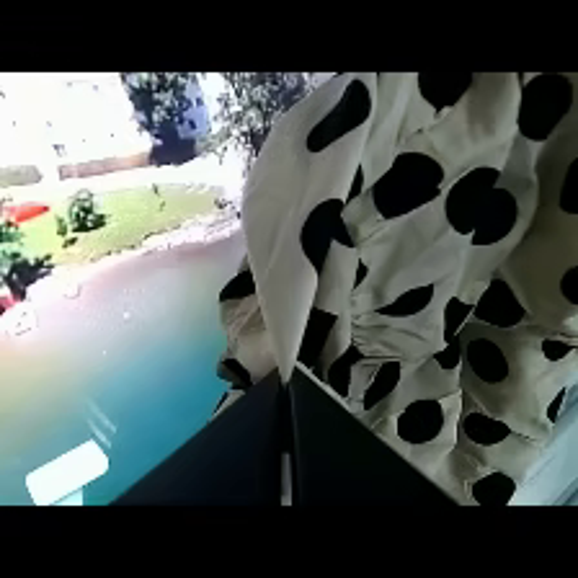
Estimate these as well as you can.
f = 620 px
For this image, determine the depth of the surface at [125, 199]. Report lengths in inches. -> 7.7
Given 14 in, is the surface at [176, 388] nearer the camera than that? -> Yes.
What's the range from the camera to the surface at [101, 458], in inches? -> 8.7
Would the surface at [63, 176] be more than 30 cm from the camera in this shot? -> No.
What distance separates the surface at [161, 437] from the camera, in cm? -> 23.1
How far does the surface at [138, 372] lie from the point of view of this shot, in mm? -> 219
